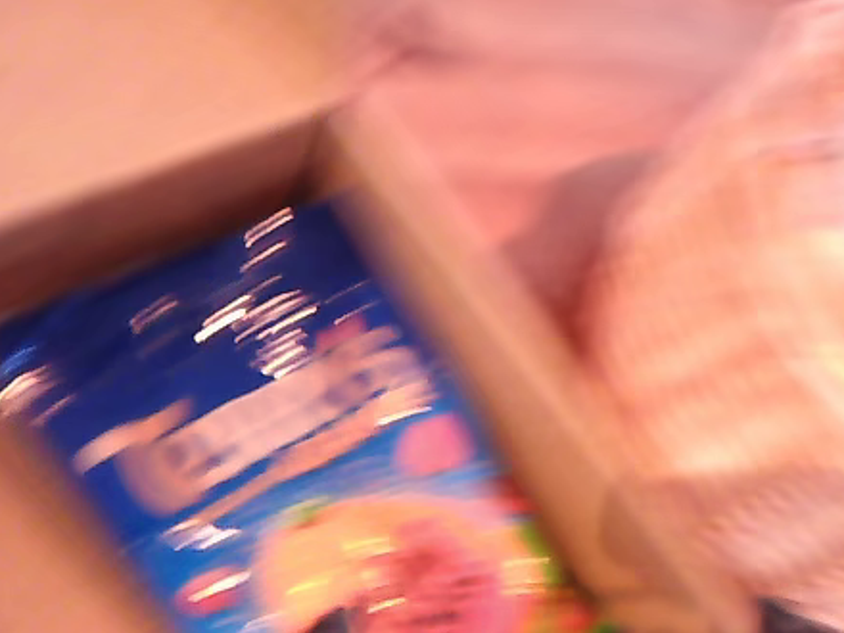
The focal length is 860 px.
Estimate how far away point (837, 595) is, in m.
0.238
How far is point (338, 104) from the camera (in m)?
0.244
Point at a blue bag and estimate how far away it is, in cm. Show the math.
Location: (323, 490)
Endpoints: (172, 622), (466, 407)
Size in the image = sqrt((466 - 172)^2 + (622 - 407)^2) = 364 px
True size ≈ 10.0 cm
Distance from the camera = focal length * true size / size in the image = 860 * 10.0 / 364 = 23.6 cm
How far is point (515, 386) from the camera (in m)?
0.256
